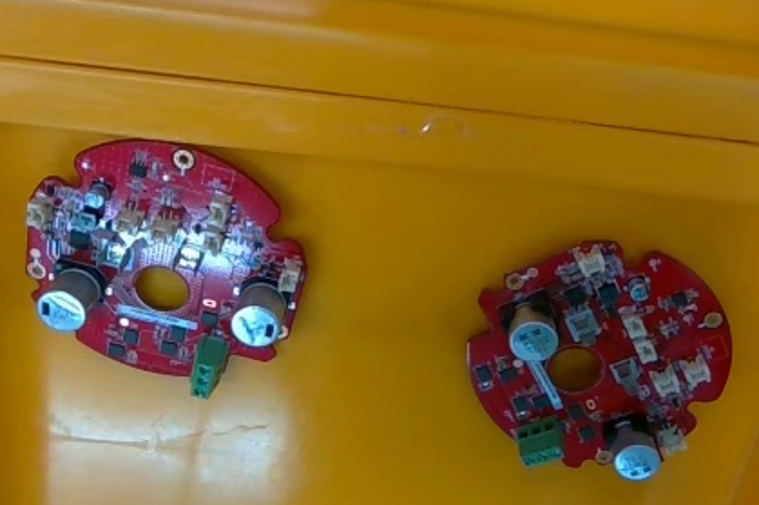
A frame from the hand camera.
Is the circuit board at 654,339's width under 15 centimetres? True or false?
True
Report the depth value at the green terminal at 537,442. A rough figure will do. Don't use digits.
Twenty-six centimetres
